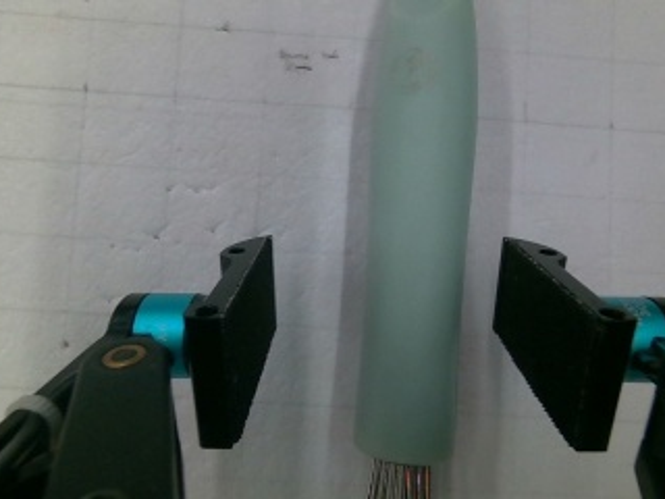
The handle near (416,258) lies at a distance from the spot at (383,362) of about 0.024 meters.
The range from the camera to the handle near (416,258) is 0.098 meters.
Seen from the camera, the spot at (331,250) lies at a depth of 0.121 meters.
